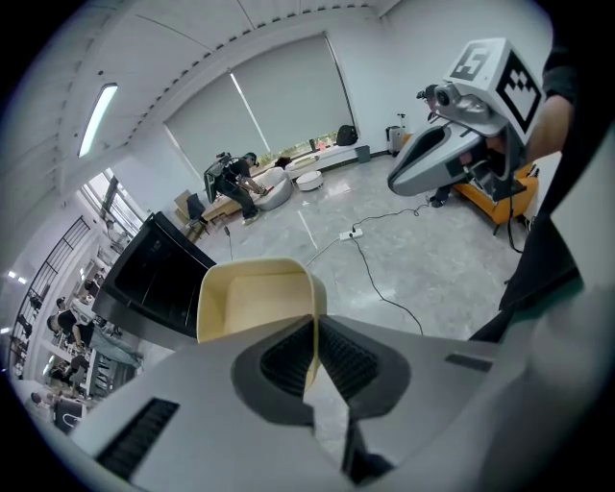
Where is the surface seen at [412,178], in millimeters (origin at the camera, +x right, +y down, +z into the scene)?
(101, -65, 117)

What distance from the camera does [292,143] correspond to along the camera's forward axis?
254.8cm

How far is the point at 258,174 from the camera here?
9.585 ft

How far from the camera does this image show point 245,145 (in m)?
2.432

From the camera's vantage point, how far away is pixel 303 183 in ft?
7.498

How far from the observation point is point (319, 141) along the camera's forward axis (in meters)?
2.596

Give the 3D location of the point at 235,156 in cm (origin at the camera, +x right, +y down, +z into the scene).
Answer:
(-152.3, -184.1, 253.8)

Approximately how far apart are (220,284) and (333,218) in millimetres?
1616

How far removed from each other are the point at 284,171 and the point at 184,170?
2.323 m

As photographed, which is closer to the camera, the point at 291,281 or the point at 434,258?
the point at 291,281

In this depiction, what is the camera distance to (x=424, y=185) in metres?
0.118

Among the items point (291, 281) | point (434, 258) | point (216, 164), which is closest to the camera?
point (291, 281)

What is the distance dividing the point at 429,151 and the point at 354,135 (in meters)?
3.019

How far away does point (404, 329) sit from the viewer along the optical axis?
740 millimetres

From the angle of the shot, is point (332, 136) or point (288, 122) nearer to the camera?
point (288, 122)

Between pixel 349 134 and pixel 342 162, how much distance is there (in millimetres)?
577

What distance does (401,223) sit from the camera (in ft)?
4.225

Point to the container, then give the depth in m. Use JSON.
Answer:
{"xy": [255, 298], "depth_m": 0.158}
